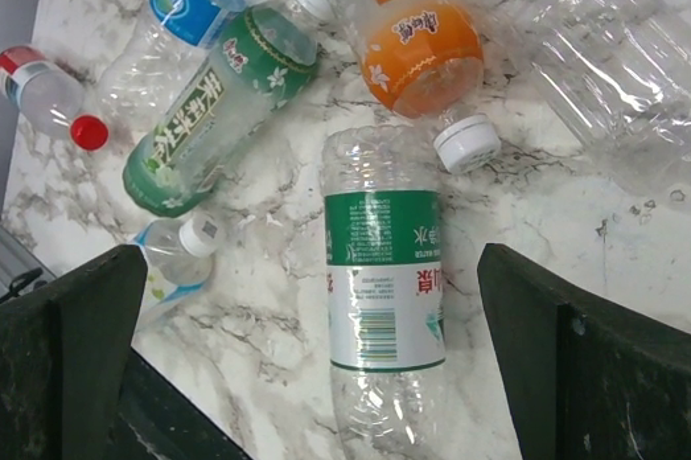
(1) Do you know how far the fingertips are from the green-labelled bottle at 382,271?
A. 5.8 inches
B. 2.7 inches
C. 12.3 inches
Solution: A
